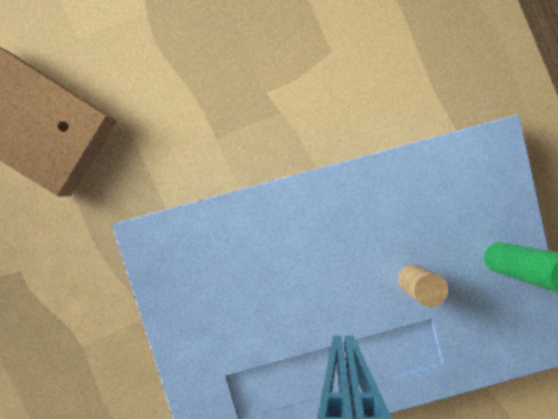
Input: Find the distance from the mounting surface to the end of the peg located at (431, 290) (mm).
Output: 31 mm
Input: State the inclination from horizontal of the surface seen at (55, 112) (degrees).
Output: 1°
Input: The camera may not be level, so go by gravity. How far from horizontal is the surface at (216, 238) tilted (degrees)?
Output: 0°
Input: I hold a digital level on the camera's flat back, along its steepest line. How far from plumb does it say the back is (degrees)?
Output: 88°
